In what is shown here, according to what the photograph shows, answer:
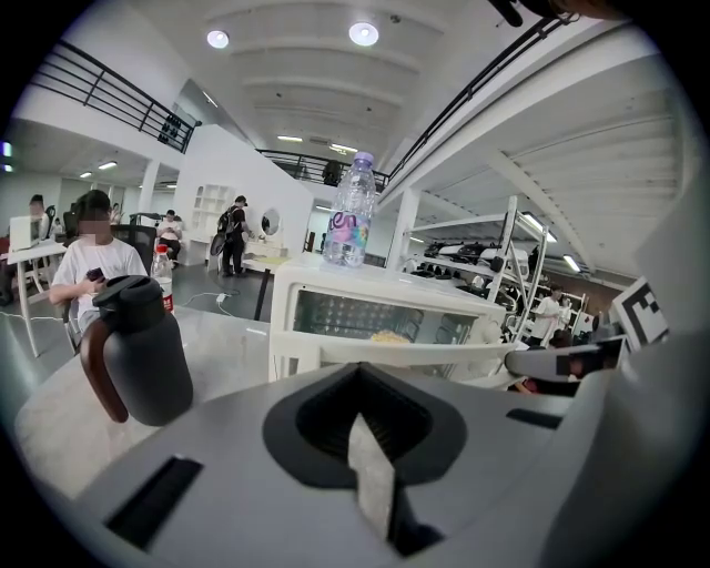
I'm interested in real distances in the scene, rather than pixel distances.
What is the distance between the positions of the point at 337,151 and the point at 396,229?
4208mm

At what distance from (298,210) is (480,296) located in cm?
362.5

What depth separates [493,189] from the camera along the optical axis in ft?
6.84

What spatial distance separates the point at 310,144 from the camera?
15.010 feet

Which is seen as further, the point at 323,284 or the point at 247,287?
the point at 247,287

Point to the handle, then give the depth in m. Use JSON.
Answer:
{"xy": [409, 353], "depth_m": 0.149}

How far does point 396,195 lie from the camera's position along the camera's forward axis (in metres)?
3.37

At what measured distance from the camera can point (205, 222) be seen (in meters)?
2.83

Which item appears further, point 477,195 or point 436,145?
point 477,195

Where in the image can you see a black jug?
(138, 348)

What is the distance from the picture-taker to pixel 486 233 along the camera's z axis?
1.45 m

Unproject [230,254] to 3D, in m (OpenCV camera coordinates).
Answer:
(-2.645, -0.562, 3.026)

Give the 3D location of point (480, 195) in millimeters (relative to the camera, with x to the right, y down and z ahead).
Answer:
(2341, -1593, 2470)

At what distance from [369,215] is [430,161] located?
2.58 meters

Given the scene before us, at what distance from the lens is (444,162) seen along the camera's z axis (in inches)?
65.49

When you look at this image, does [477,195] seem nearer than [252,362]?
No

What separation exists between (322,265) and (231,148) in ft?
15.07

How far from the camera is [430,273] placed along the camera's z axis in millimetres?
2225

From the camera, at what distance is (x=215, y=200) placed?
2.80 meters
